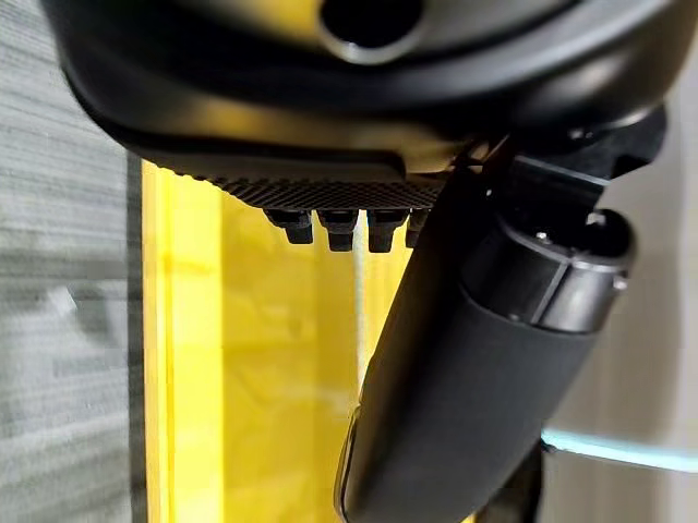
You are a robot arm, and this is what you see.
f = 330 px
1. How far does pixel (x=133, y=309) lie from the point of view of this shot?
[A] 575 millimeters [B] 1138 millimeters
[A] 575 millimeters
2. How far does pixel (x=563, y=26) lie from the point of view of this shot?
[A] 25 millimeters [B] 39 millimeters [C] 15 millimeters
[B] 39 millimeters
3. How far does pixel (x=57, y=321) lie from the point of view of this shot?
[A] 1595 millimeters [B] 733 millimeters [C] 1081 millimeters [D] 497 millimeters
[D] 497 millimeters
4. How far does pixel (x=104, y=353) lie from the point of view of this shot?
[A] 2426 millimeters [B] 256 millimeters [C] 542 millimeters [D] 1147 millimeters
[C] 542 millimeters
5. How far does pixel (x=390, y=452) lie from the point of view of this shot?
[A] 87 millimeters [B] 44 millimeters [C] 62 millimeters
[C] 62 millimeters
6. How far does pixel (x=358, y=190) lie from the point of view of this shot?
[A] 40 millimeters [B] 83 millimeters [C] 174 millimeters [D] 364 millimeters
[B] 83 millimeters
